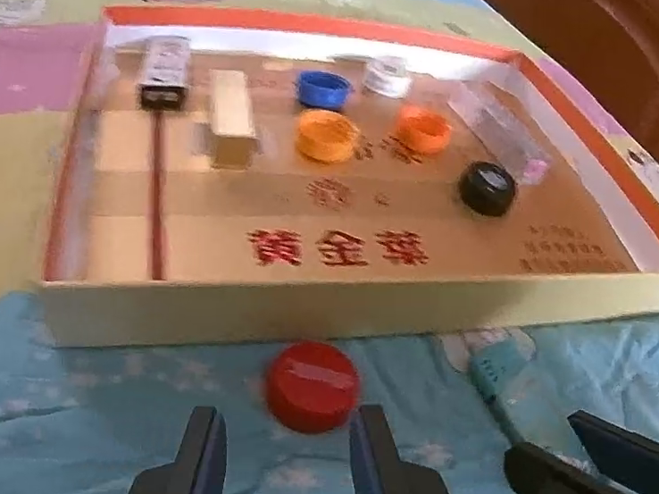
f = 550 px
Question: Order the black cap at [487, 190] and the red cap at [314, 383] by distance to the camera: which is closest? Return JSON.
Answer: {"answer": "red cap"}

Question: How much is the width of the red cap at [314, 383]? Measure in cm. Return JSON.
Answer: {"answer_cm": 3.0}

